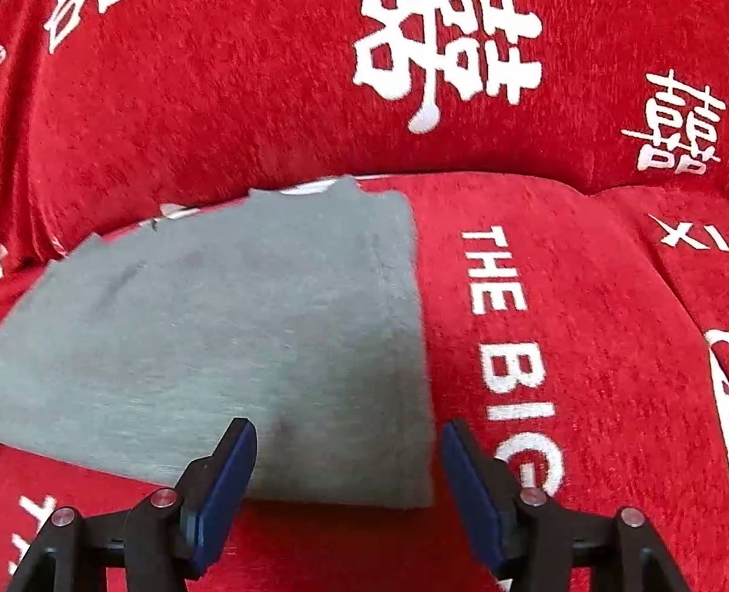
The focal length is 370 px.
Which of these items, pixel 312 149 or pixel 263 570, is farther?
pixel 312 149

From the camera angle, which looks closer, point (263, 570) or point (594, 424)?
point (263, 570)

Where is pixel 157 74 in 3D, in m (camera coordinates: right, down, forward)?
(-0.211, -0.240, 0.289)

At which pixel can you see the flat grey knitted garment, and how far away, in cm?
[213, 343], 19.5 cm

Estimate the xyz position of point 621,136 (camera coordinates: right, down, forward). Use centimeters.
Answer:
(30.5, -19.8, 32.8)

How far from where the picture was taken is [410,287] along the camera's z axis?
213 millimetres

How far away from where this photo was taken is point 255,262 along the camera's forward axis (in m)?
0.252

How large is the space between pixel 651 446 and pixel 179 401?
24.1cm

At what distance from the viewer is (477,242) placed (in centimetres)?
26.2

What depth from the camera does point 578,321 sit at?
192 mm

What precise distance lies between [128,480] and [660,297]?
14.53 inches

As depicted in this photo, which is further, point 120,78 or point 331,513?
point 120,78

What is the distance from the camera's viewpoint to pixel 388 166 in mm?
377

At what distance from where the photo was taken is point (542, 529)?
5.9cm

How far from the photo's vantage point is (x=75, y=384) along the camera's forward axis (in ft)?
0.595

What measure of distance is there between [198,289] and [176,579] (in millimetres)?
217

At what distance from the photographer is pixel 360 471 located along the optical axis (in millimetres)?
134

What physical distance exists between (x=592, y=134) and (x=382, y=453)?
0.407 metres
